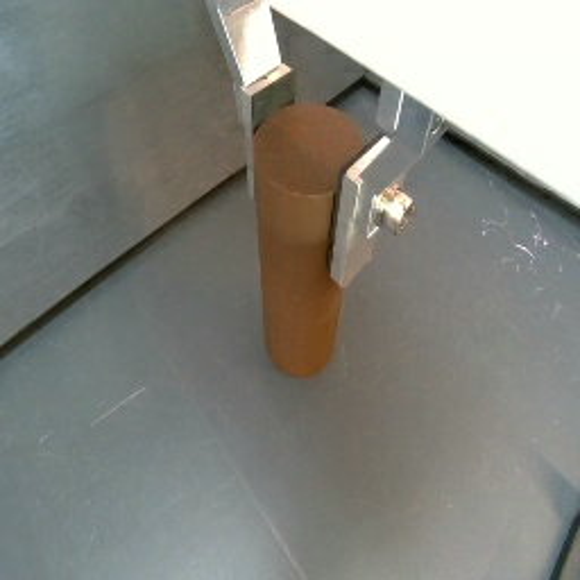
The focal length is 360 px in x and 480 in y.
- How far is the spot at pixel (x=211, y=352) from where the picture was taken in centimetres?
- It's about 20.5 cm away.
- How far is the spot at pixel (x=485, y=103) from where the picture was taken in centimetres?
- It's about 6.4 cm away.
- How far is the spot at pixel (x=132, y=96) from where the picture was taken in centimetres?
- It's about 23.0 cm away.
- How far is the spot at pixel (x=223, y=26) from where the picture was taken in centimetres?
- It's about 12.3 cm away.
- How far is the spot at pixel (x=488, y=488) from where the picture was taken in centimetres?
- It's about 16.7 cm away.
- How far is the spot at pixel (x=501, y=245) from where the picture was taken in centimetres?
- It's about 23.8 cm away.
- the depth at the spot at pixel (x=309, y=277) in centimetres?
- Depth: 14.7 cm.
